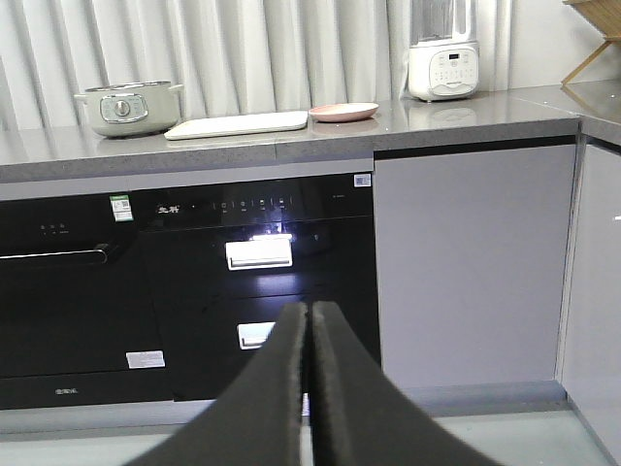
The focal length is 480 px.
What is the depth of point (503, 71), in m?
1.639
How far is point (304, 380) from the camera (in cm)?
9.0
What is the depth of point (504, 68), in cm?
163.5
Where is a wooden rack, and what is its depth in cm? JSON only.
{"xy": [608, 19], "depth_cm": 142.2}
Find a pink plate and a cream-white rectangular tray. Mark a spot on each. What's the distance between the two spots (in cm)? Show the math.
Pink plate: pixel (361, 111), depth ≈ 128.2 cm
Cream-white rectangular tray: pixel (278, 120), depth ≈ 137.8 cm
Difference in the image plane ≈ 22.5 cm
Depth difference = 137.8 − 128.2 = 9.6 cm
Distance = √(difference in the image plane² + depth difference²) = √(22.5² + 9.6²) = 24.5 cm
